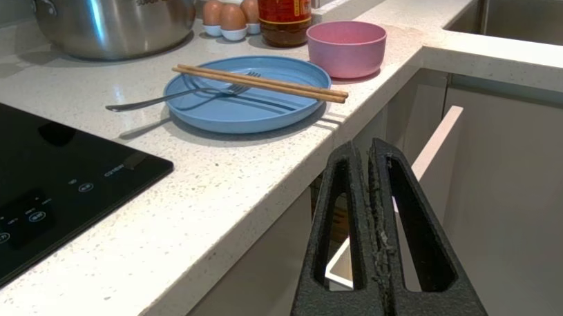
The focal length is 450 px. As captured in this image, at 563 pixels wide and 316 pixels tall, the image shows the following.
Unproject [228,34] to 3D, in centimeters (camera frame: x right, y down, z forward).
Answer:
(-9.0, -20.9, 78.3)

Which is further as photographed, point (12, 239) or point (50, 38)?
point (50, 38)

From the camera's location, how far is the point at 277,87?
536mm

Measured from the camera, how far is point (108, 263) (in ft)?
1.154

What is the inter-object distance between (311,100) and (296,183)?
0.453ft

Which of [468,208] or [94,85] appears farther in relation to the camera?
[468,208]

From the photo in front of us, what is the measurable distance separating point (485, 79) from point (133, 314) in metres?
0.651

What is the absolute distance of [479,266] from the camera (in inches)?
36.51

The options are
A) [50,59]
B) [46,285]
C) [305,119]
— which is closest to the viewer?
[46,285]

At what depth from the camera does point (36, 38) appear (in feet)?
2.521

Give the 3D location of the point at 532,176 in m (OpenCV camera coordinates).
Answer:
(0.449, 0.033, 0.766)

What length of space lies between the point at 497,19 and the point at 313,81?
0.734m

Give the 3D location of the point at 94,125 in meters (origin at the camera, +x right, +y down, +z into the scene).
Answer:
(-0.213, -0.036, 0.537)

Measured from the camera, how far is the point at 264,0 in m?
0.719

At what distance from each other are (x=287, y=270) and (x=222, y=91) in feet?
0.789

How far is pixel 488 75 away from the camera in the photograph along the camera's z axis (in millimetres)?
705

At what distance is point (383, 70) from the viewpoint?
654 mm

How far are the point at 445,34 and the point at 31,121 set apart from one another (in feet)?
2.112

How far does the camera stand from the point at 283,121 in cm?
49.7

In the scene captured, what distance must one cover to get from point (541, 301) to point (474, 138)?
406 mm

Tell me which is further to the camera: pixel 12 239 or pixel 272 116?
pixel 272 116

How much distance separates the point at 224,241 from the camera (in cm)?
37.6

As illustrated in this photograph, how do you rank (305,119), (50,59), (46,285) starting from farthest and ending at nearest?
(50,59), (305,119), (46,285)
